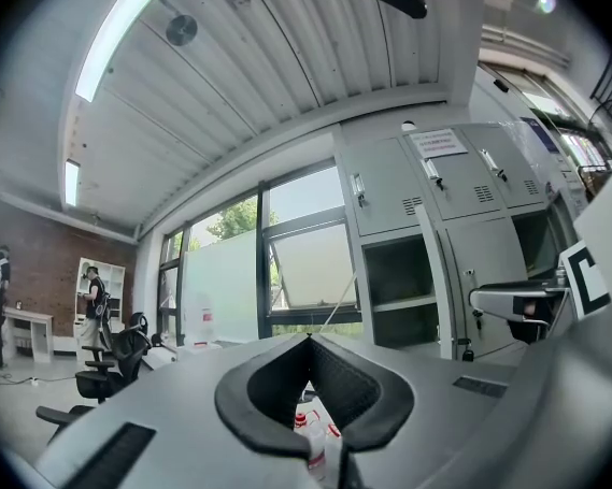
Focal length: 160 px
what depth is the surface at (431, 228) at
266 mm
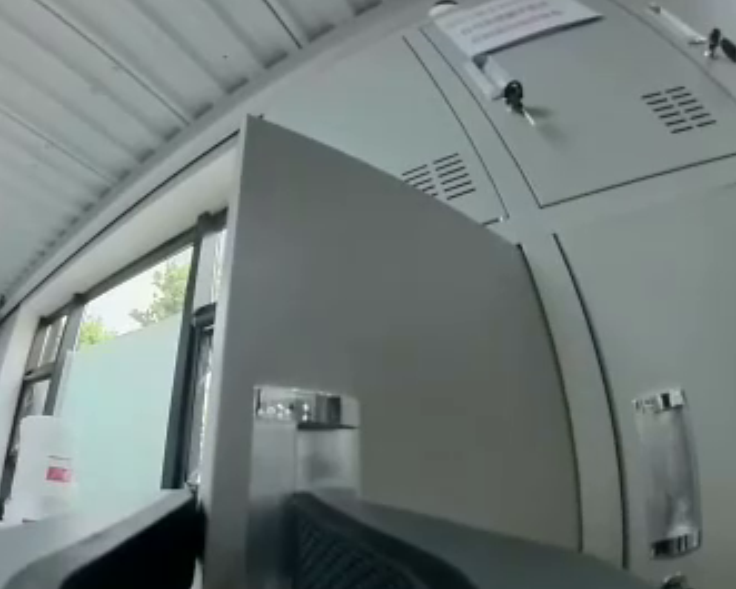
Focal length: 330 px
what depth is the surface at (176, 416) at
1203 mm
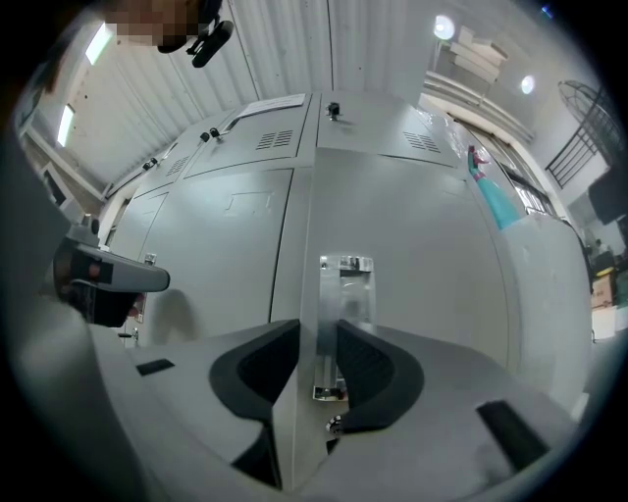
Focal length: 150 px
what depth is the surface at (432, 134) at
231 mm
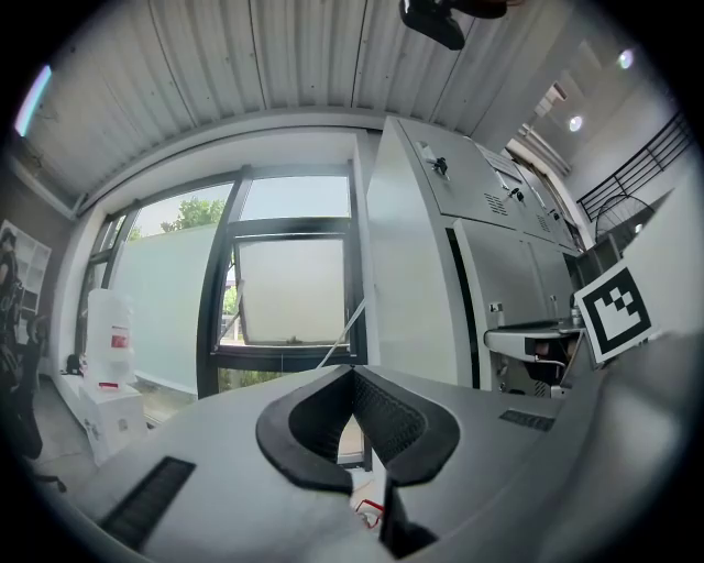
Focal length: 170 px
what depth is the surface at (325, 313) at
1098 mm
